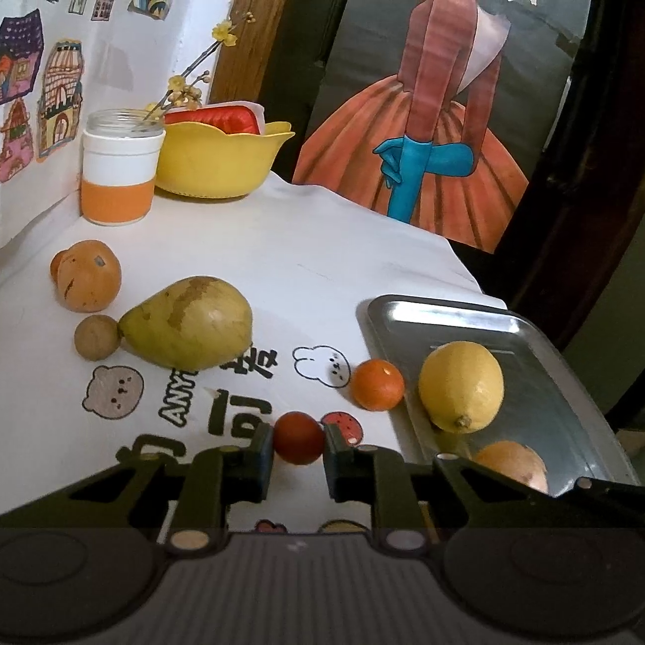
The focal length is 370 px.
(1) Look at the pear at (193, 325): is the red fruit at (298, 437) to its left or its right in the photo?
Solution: right
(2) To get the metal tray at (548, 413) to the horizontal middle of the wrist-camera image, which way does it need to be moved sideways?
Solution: left
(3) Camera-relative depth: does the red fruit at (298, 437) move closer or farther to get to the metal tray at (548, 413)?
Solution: farther
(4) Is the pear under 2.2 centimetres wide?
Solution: no
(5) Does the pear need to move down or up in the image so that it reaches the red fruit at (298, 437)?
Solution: down
